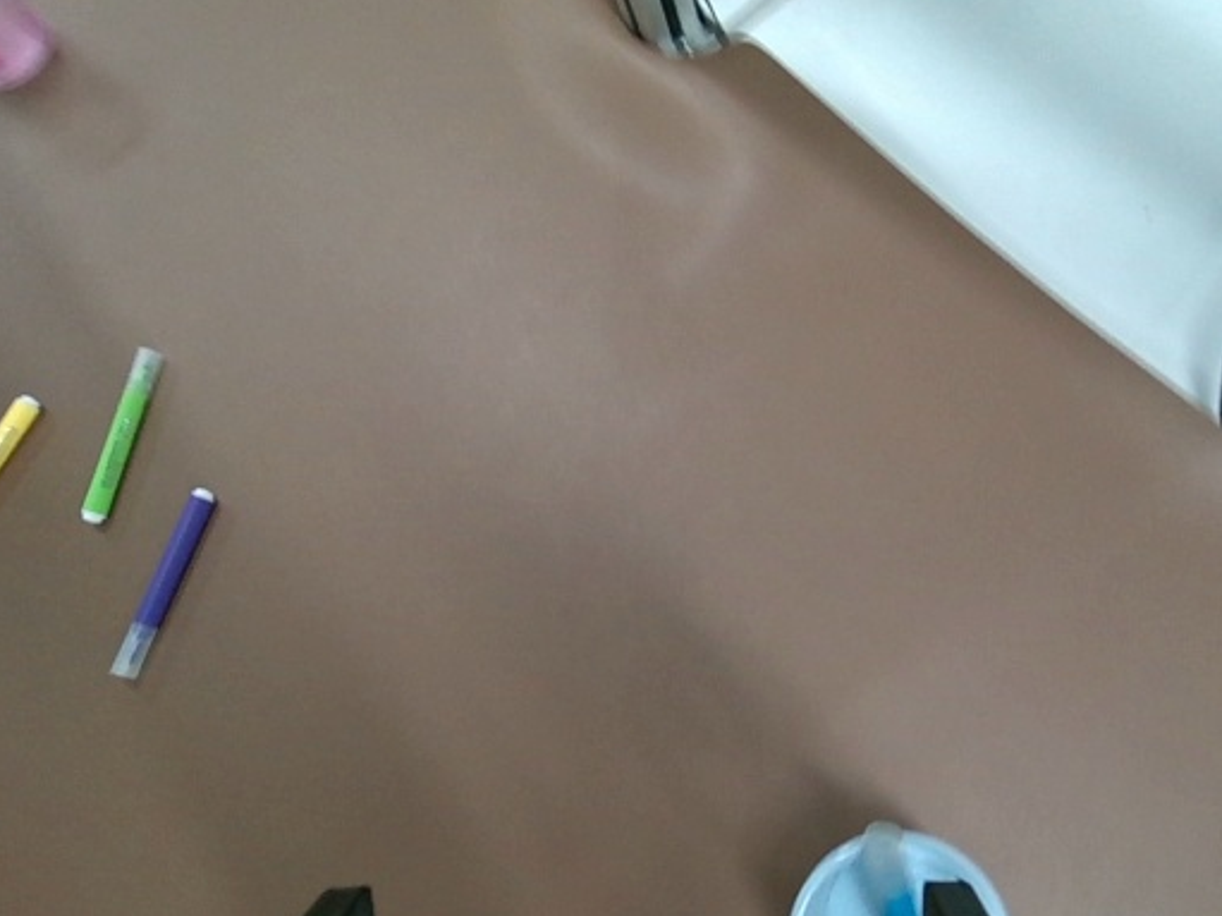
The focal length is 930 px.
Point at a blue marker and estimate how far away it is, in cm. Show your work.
Pixel: (182, 546)
Endpoints: (122, 678), (207, 491)
Span in the image = sqrt((207 - 122)**2 + (678 - 491)**2) = 205 px
Physical span ~ 13.2 cm
Depth = focal length * physical span / span in the image = 930 * 13.2 / 205 = 59.9 cm
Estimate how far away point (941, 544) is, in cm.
51.4
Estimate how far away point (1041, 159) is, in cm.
57.7
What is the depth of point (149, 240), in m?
0.709
